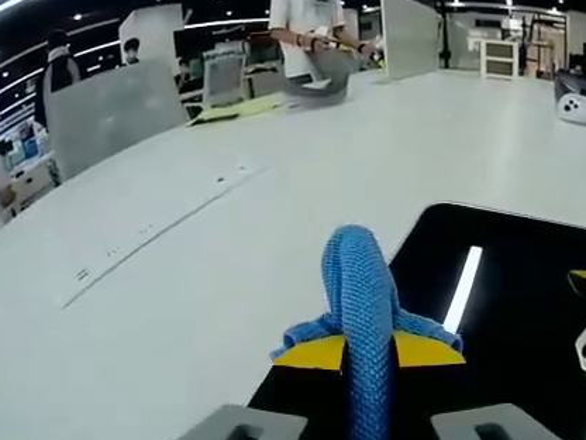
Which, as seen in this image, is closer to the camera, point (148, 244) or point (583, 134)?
point (148, 244)

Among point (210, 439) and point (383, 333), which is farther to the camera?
point (383, 333)

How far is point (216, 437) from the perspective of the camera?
5.3 centimetres

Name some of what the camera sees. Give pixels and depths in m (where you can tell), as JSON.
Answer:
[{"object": "mirror", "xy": [526, 299]}, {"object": "white table", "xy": [173, 285], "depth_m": 0.204}, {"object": "person", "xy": [310, 28], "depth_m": 1.367}, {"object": "blue cleaning cloth", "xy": [362, 327], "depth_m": 0.101}]

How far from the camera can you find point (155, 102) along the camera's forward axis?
89.2 cm

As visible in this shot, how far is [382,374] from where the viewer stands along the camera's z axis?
3.32 inches

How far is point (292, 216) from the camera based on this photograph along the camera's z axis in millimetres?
256

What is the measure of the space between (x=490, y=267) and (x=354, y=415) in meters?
0.126

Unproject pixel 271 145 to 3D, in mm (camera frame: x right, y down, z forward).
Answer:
(-36, -112, 449)

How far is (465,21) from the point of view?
431.8cm

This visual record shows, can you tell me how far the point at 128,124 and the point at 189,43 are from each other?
326.9 centimetres

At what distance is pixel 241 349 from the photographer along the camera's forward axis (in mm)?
148

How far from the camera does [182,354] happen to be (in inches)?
5.91

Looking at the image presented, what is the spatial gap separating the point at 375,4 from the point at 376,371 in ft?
22.177

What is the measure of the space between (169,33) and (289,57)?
4.978 meters

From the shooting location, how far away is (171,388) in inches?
5.16

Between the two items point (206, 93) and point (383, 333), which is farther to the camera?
point (206, 93)

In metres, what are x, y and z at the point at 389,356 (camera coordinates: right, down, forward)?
(0.031, 0.047, 0.090)
